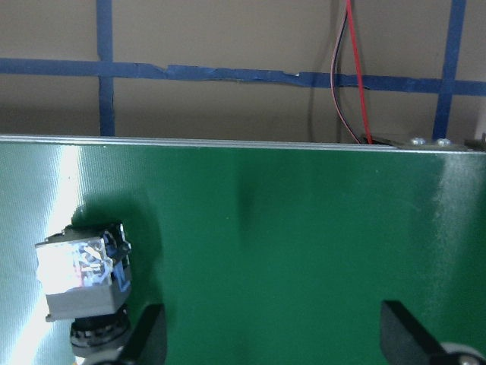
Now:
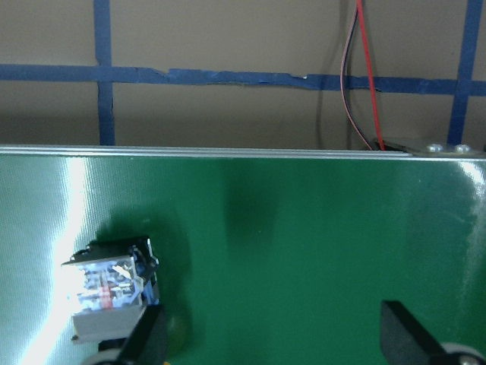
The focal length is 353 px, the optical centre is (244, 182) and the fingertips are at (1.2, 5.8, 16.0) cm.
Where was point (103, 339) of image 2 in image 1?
[75, 317]
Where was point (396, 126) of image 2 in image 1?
[384, 122]
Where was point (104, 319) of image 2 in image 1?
[75, 298]
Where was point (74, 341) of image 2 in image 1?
[47, 319]
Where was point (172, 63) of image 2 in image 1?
[171, 59]
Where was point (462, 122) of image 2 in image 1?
[446, 120]
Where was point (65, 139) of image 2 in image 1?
[63, 130]
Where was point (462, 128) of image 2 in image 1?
[446, 125]
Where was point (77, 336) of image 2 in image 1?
[50, 314]
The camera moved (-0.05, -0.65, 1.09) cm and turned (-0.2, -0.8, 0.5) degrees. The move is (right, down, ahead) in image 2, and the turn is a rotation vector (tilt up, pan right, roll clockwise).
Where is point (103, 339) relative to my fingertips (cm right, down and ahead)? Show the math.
In image 1: (75, 317)
Lens distortion: small
Corrected for the turn = (75, 317) rotated by (0.2, 0.8, -0.5) degrees = (82, 316)
Disparity in y = 316 − 339 = -23 px
Pixels from centre = 316 − 182 = 134 px
Depth = (focal length × move down − pixels from centre × move ahead) ÷ disparity = (353 × (-0.65) − 134 × 1.09) ÷ (-23) = (-229.45 − 146.06) ÷ (-23) = -375.51 ÷ (-23) = 16.3 cm
Right of the camera = (x − centre x) × depth ÷ focal length = (103 − 244) × 16.3 ÷ 353 = -6.5 cm
Down from the camera = (y − centre y) × depth ÷ focal length = (339 − 182) × 16.3 ÷ 353 = 7.2 cm
From the fingertips = (right, down, depth) − fingertips = (-6.5, 7.2, 16.3) − (1.2, 5.8, 16.0) = (-7.7, 1.4, 0.3) cm
Would closing now pinch that exact spot? no
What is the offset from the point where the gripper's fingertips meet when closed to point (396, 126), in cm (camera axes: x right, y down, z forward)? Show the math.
In image 1: (384, 122)
Lens distortion: small
Corrected for the turn = (384, 122) rotated by (0.2, 0.8, -0.5) degrees = (389, 119)
Disparity in x = 389 − 396 = -7 px, too small to triangulate
Depth by eye ≈ 24.1 cm
Right of the camera = (x − centre x) × depth ÷ focal length = (396 − 244) × 24.1 ÷ 353 = 10.4 cm
Down from the camera = (y − centre y) × depth ÷ focal length = (126 − 182) × 24.1 ÷ 353 = -3.8 cm
From the fingertips = (right, down, depth) − fingertips = (10.4, -3.8, 24.1) − (1.2, 5.8, 16.0) = (9.2, -9.6, 8.1) cm
Would closing now pinch that exact spot? no
